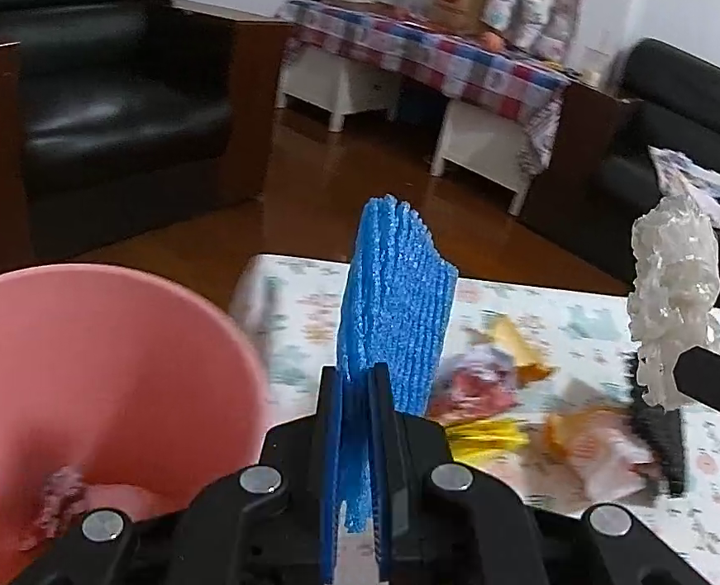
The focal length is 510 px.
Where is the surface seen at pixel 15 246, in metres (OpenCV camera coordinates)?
(-0.757, -0.087, 0.933)

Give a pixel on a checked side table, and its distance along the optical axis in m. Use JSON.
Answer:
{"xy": [426, 49], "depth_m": 1.707}

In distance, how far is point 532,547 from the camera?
6.4 centimetres

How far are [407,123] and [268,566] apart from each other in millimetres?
2554

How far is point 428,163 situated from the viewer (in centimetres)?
206.5

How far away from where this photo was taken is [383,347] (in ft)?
0.44

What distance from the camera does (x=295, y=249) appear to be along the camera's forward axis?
1.35 m

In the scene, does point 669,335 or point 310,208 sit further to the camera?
point 310,208

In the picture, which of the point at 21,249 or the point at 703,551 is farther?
the point at 21,249

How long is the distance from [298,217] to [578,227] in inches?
35.86

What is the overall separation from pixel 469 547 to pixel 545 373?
0.953 feet

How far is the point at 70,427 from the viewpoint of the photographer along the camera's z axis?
0.34 meters

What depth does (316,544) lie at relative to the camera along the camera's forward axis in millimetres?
72

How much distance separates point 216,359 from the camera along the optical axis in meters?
0.29

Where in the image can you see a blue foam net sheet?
(402, 297)

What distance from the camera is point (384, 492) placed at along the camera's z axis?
0.264 feet

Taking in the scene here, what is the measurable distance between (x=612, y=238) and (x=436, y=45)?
3.028ft

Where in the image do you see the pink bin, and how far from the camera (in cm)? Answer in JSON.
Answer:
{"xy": [63, 404], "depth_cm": 32.8}

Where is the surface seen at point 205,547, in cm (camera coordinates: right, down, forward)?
(-2.2, 3.7, 6.5)

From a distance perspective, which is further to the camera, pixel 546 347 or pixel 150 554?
pixel 546 347

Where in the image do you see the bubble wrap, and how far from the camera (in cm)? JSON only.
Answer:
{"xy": [674, 297], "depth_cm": 17.5}
